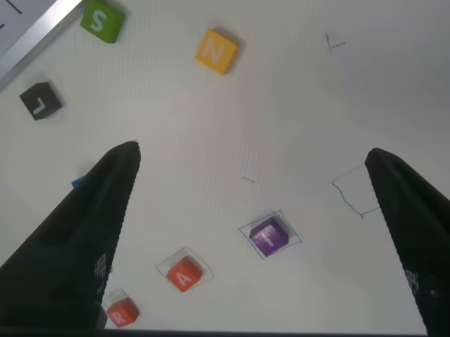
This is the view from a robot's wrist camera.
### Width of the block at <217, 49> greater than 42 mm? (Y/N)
N

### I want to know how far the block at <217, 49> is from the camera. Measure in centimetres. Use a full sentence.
The camera sees the block at <217, 49> at a depth of 27 cm.

